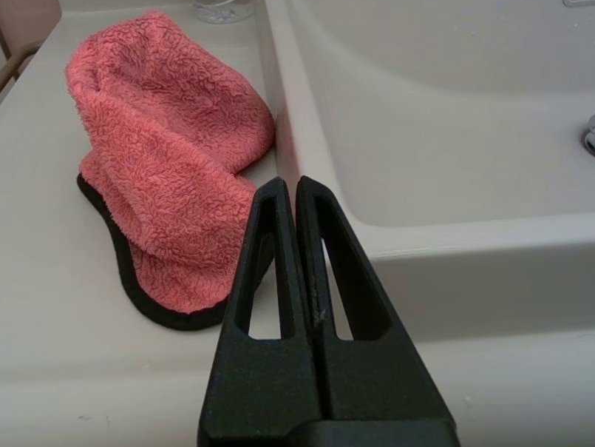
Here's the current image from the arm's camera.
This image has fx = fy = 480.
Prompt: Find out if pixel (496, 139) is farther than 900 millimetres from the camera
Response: Nope

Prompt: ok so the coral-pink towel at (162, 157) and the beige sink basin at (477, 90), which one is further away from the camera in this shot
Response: The beige sink basin is more distant.

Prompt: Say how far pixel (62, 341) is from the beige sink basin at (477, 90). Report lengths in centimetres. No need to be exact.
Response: It comes to 43 centimetres.

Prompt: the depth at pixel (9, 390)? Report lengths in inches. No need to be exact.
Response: Its depth is about 7 inches.

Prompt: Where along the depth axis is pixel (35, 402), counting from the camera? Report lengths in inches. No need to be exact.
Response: Roughly 7 inches.

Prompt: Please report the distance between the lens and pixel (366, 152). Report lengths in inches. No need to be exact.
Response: The camera is 15 inches from pixel (366, 152).

